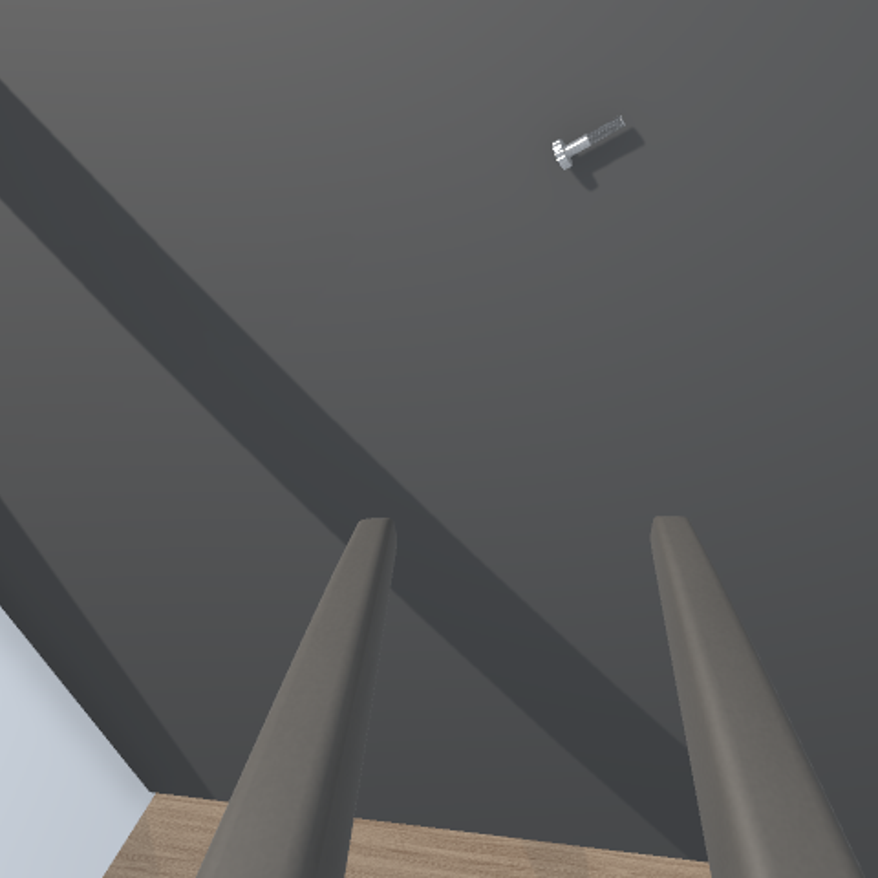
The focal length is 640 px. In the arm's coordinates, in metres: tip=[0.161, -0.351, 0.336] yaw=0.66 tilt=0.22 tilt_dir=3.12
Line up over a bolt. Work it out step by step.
Bolt: at (584, 141)
Going straight down, the gripper lands at: (603, 207)
Error right in the picture ≈ -0.011 m
Error up in the picture ≈ 0.034 m
Picture right, in the arm's axes = (cos(yaw), sin(yaw)) = (cos(0.66), sin(0.66)) = (0.790, 0.613)
Picture up, in the arm's axes = (-sin(yaw), cos(yaw)) = (-0.613, 0.790)
Move = error right * picture right + error up * picture up = -0.011 * (0.790, 0.613) + 0.034 * (-0.613, 0.790) = (-0.030, 0.020) m
Target = tip + move = (0.161, -0.351) + (-0.030, 0.020) = (0.131, -0.331) m
Distance to move = sqrt((-0.030)^2 + 0.020^2) = 0.036 m
Lined up to begin with (within 0.02 m)? 0.036 >= 0.02, so no
